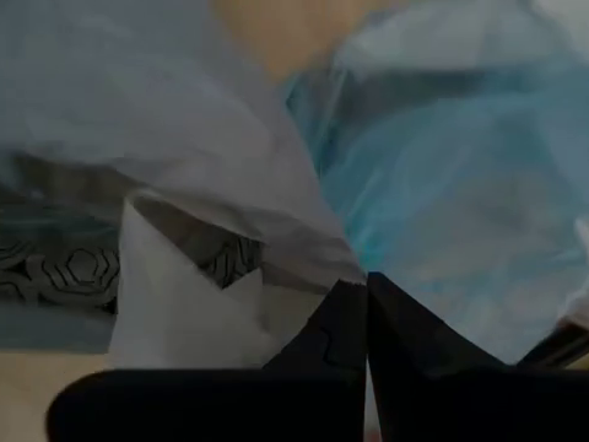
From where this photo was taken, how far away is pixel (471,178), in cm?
23.2 cm
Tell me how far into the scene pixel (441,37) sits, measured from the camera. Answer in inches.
9.4 in
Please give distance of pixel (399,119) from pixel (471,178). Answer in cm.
5.6 cm
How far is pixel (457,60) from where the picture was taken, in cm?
23.7 cm
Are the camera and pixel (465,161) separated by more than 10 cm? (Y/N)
Y
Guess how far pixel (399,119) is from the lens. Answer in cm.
23.9 cm
